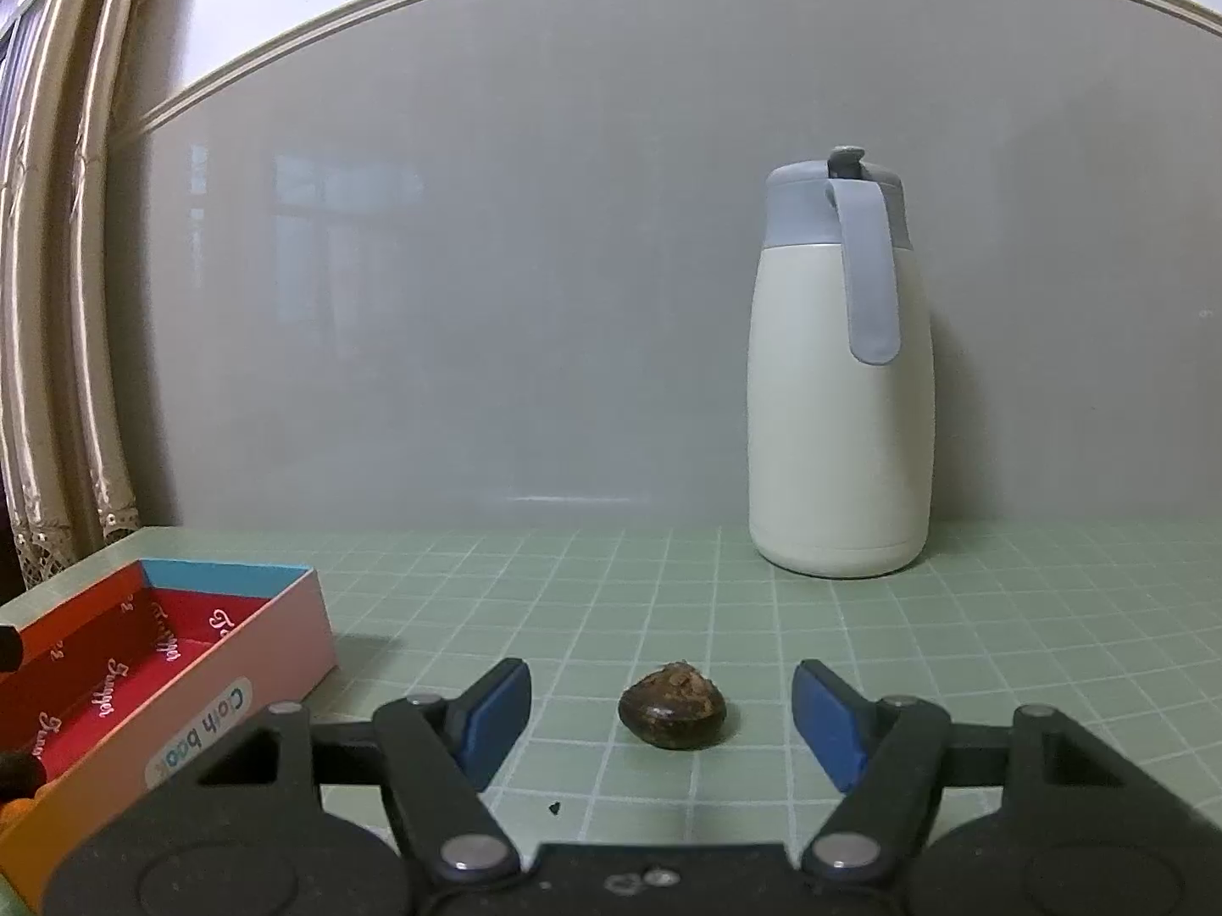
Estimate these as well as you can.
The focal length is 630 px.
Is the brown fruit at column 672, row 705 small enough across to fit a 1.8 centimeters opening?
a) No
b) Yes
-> a
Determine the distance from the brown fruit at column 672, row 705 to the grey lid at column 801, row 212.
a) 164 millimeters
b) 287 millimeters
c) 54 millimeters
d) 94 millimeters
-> b
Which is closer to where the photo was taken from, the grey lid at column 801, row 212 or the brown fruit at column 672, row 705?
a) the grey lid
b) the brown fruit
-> b
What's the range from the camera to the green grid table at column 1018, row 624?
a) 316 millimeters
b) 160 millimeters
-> a
